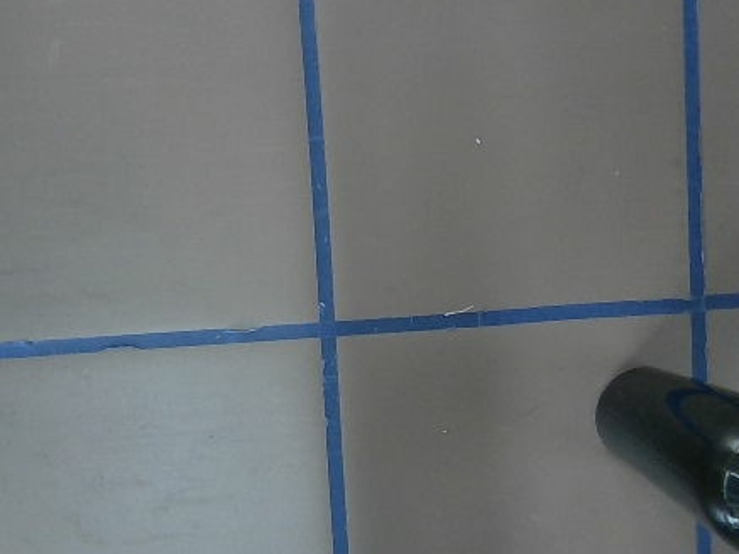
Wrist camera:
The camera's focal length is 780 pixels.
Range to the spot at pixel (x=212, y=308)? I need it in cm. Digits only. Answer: 49.5
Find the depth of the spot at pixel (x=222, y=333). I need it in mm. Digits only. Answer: 496
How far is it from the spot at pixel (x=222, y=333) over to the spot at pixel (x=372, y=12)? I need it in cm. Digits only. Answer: 22.3
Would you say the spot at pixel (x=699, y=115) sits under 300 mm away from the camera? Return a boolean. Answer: false
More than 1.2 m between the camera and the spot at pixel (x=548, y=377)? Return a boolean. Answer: false
